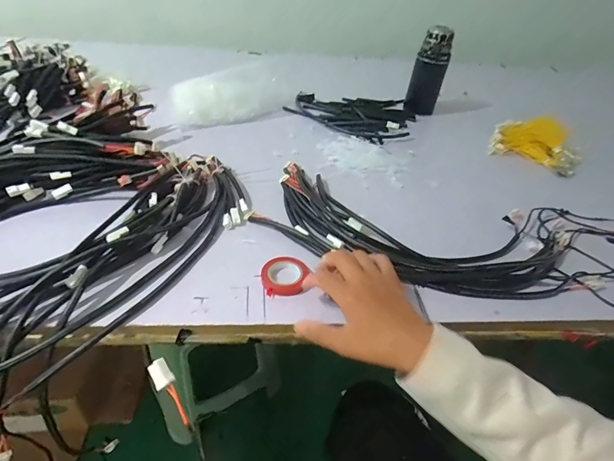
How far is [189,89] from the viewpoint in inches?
33.00

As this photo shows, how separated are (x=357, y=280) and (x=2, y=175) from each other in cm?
54.3

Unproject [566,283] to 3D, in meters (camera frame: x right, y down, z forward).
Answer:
(0.346, 0.070, 0.478)

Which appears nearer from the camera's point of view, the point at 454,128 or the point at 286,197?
the point at 286,197

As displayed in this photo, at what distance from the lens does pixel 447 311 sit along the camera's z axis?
0.466m

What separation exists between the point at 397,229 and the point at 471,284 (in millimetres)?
337

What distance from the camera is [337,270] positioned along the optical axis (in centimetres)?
38.4

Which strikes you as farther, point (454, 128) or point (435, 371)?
point (454, 128)

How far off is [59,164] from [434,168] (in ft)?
2.641

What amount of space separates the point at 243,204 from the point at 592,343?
1.674 ft

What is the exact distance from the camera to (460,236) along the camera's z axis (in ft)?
3.233

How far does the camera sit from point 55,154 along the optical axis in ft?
1.836

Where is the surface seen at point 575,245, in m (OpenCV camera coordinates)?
(0.407, 0.023, 0.546)

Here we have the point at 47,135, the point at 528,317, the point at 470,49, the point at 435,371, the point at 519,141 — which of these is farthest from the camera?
the point at 470,49

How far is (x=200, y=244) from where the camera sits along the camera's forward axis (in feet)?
1.646

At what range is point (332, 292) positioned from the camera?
370 millimetres

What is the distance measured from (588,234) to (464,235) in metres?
0.418

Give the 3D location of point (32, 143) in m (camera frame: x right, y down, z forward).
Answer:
(-0.420, -0.133, 0.549)

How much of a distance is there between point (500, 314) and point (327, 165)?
406 mm

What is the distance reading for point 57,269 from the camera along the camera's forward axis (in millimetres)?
410

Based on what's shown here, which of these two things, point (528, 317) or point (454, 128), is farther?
point (454, 128)

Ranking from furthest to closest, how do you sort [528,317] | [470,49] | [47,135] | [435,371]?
[470,49]
[47,135]
[528,317]
[435,371]

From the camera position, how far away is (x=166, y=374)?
250 millimetres
